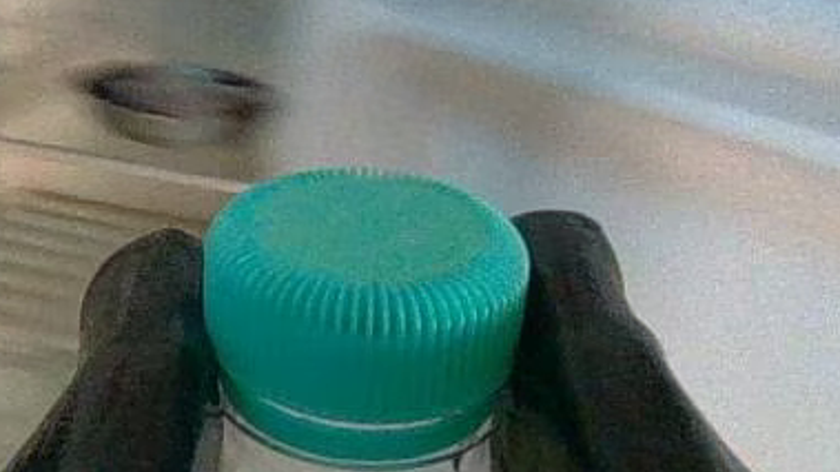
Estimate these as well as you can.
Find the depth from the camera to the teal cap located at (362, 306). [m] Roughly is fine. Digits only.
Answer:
0.07
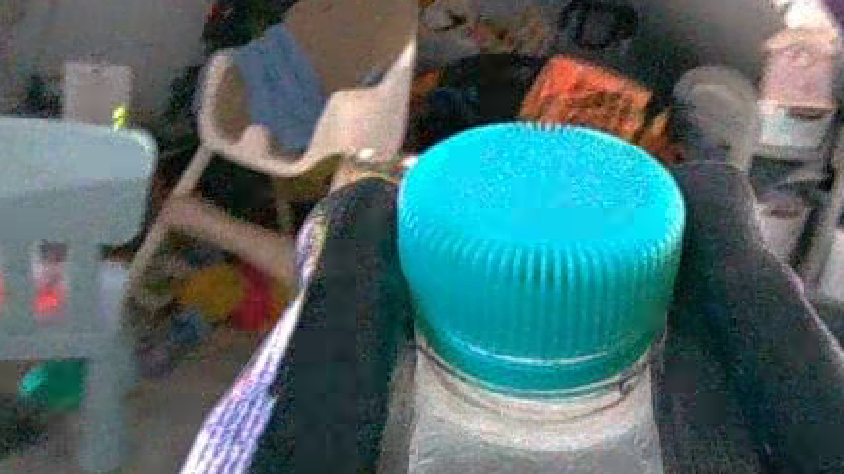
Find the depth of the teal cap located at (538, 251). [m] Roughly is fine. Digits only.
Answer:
0.07
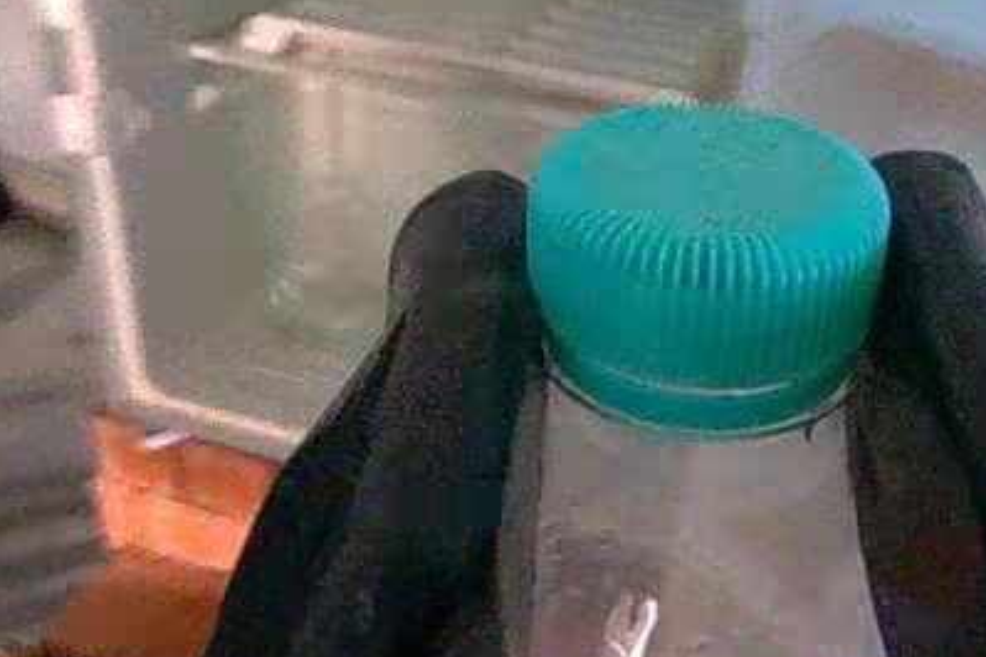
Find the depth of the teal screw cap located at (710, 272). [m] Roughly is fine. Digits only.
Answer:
0.07
